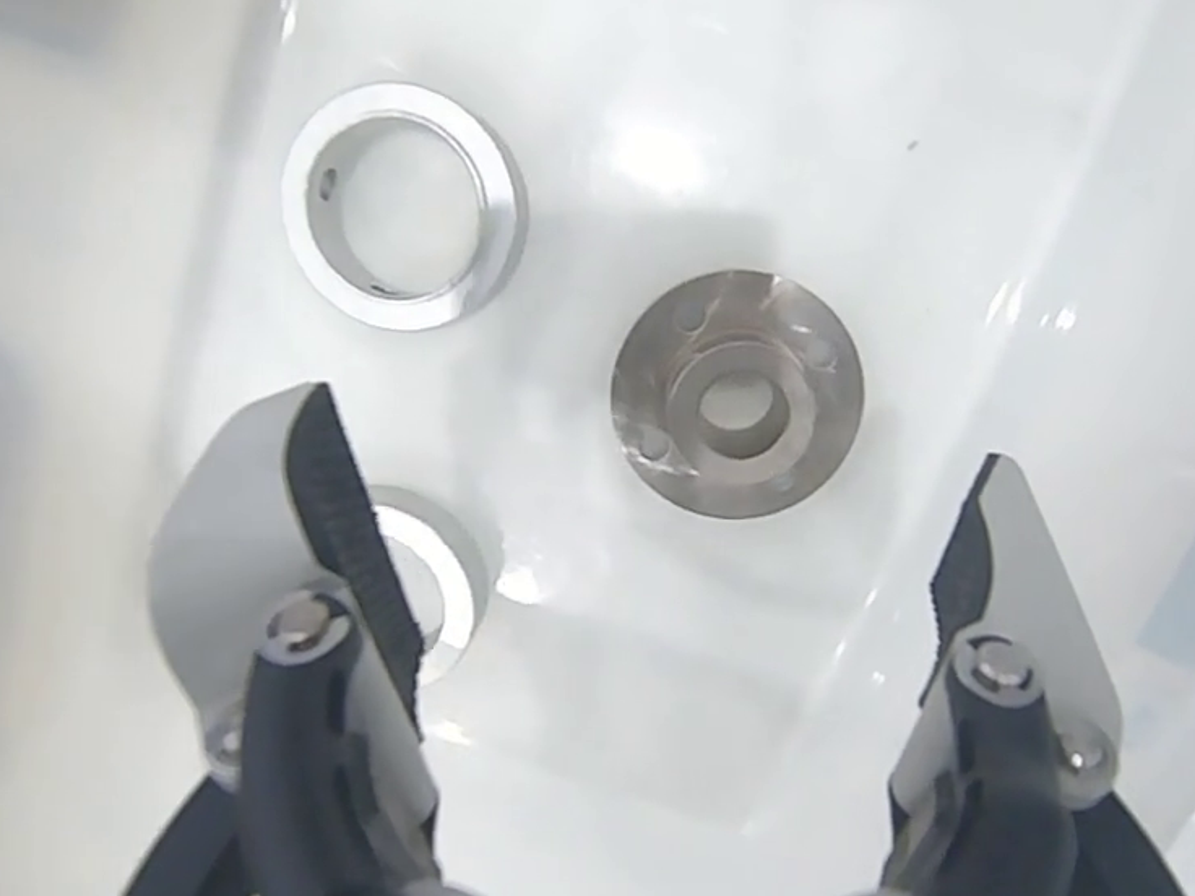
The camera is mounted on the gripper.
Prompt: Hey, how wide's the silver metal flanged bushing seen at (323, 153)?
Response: 5.2 centimetres.

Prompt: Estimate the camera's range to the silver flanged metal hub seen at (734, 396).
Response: 16.4 centimetres.

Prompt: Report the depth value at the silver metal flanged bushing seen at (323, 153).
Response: 16.3 centimetres.

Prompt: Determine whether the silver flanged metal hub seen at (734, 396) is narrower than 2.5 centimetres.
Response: No.

